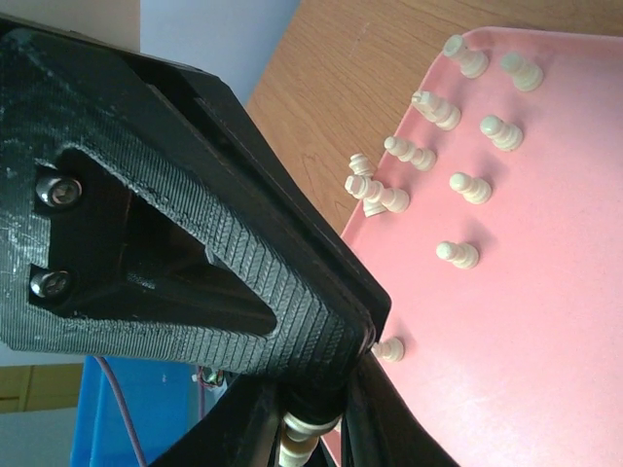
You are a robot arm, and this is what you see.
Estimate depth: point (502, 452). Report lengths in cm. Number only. 19.8
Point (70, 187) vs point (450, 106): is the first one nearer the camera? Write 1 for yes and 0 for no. 1
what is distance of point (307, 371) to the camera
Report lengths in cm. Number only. 7.0
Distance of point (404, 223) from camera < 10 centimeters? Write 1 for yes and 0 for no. 0
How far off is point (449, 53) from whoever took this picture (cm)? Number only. 23.8
